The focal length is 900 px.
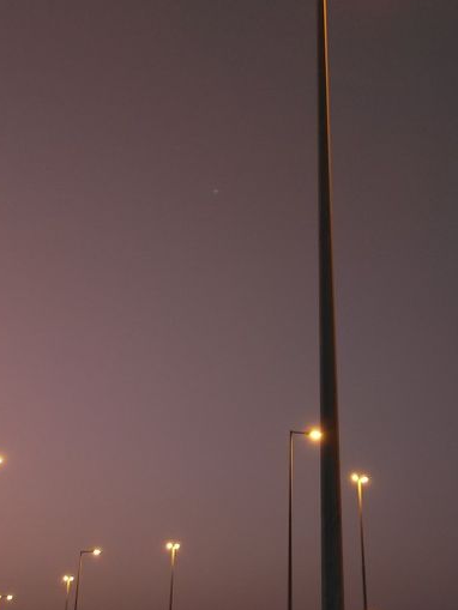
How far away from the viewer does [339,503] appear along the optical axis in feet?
27.8

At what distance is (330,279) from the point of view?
9469 millimetres

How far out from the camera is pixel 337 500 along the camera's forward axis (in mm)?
8436

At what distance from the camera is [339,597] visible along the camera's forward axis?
322 inches

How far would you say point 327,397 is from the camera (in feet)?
29.3

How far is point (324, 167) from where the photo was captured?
9.94 m

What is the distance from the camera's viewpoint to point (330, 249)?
379 inches

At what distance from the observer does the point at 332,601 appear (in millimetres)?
8183
